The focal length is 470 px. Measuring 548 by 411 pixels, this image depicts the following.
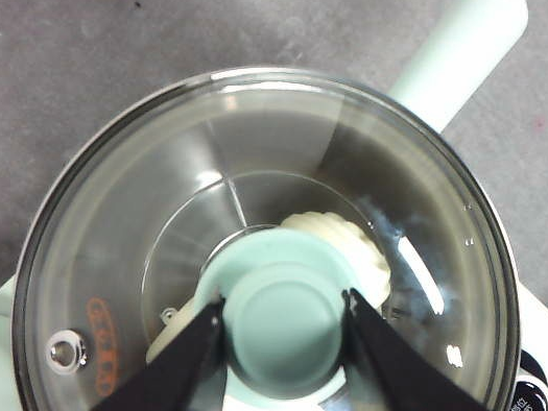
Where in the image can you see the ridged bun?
(346,246)

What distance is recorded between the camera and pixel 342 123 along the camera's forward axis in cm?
16.2

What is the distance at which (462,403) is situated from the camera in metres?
0.074

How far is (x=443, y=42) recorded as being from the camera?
0.195 meters

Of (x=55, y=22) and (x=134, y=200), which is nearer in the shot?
(x=134, y=200)

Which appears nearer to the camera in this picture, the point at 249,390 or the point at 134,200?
the point at 249,390

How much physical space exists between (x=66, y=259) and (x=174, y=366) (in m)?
0.080

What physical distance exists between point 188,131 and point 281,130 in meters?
0.032

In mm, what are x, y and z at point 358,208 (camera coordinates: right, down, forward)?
(32, 1, 178)

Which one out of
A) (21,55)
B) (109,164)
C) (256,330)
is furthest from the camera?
(21,55)

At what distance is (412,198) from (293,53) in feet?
0.577

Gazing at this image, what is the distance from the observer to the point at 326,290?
10.8 cm

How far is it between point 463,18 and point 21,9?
26.4 cm

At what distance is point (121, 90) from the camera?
300 millimetres

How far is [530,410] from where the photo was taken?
22.5cm

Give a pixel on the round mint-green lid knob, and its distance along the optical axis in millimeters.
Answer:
(283,333), 106 millimeters

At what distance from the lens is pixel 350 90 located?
0.157 meters

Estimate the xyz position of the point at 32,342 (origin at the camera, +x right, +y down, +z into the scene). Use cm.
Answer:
(-7.3, 4.1, 14.6)

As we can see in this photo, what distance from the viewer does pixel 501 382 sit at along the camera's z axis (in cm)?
15.0

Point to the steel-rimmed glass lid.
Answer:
(153, 215)
